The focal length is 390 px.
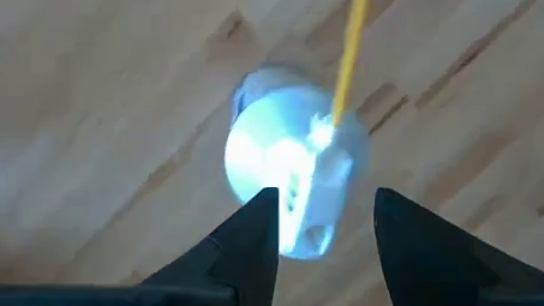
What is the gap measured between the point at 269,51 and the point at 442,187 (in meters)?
0.21

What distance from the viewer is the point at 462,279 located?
0.196ft

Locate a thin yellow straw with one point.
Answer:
[356, 16]

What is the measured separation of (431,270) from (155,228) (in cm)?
32.2

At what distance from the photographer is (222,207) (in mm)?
356

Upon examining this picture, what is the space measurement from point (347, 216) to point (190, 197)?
14.6 centimetres

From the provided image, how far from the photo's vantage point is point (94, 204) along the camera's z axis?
34.8 centimetres

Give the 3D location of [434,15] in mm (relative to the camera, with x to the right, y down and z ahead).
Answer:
(137, -117, 318)

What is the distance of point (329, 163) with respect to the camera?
152 millimetres

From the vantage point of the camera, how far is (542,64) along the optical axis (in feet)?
1.10

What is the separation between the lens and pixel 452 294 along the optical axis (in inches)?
2.48

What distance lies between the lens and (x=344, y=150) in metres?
0.15

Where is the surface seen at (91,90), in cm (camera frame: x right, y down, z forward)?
(-14.6, -5.1, 32.0)

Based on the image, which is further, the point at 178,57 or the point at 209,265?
the point at 178,57

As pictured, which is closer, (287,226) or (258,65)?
(287,226)

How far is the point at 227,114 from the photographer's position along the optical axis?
1.091 ft

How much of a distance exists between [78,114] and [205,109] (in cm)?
10.4

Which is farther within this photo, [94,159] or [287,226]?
[94,159]
